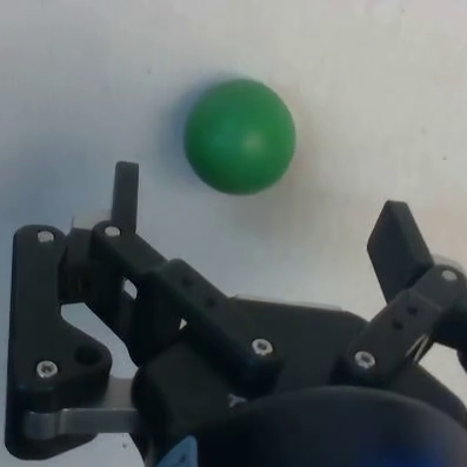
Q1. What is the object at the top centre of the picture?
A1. A green ball

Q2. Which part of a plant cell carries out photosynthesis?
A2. The chloroplast

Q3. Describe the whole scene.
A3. A black robotic gripper with metal screws reaches in from the bottom of the picture, its fingers spread open. Beyond it, a plain green ball rests on a pale, mostly bare surface.

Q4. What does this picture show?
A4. It shows an open black robot gripper near a green ball on a pale surface.

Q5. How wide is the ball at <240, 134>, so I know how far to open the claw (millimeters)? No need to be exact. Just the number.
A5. 44

